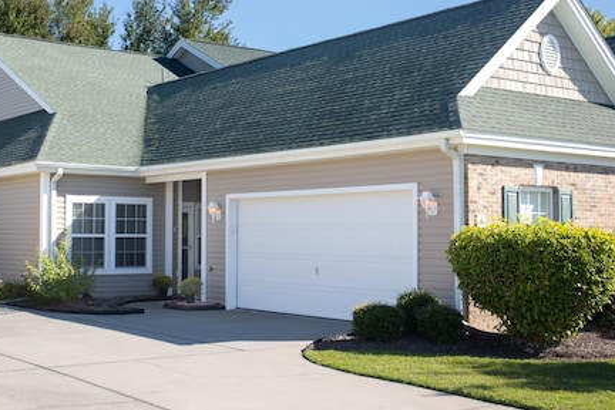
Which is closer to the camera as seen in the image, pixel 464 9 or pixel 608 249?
pixel 608 249

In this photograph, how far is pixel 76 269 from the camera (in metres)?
18.1

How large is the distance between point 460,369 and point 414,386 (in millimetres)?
1136

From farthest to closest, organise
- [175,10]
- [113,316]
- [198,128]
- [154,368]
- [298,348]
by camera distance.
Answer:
1. [175,10]
2. [198,128]
3. [113,316]
4. [298,348]
5. [154,368]

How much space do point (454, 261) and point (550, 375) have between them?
8.11ft

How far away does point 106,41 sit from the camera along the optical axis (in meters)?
46.6

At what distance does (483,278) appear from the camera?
11.9 metres

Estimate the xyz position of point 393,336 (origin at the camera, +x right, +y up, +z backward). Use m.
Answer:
(1.22, -1.88, -12.43)

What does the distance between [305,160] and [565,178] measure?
4572 mm

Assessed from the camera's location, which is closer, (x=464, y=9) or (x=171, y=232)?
(x=464, y=9)

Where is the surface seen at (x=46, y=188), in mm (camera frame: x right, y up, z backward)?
(-5778, 360, -18748)

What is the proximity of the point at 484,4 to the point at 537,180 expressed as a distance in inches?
161

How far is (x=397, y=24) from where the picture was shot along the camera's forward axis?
60.6ft

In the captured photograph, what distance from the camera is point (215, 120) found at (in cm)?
1966

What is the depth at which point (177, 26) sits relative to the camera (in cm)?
4732

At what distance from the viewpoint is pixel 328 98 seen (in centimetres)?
1696

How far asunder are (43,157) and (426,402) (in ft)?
40.4

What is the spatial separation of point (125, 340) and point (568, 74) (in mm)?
10021

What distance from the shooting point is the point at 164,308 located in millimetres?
18121

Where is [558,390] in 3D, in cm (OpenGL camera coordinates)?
(264, -195, -928)

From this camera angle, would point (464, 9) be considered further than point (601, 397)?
Yes

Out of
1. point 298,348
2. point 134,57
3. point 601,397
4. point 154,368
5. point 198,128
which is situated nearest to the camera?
point 601,397

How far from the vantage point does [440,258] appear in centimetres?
1371
